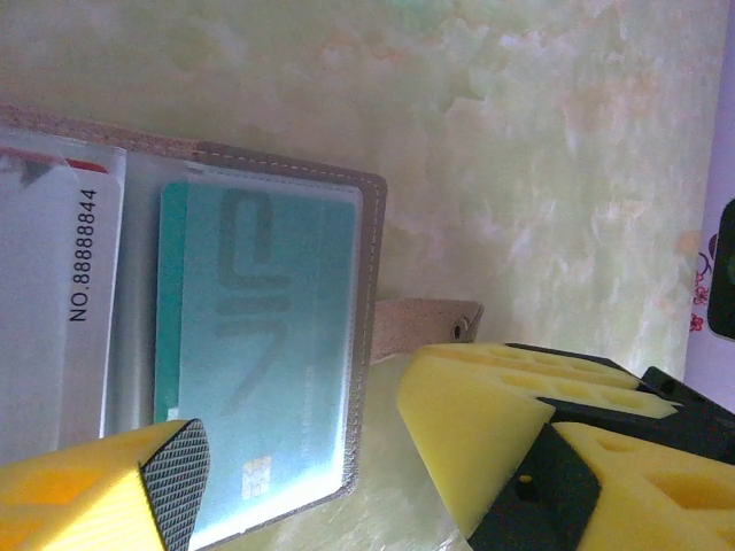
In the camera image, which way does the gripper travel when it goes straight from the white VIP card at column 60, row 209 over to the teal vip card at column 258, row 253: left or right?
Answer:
Right
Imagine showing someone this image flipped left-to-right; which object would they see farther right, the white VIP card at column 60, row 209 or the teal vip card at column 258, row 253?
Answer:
The white VIP card
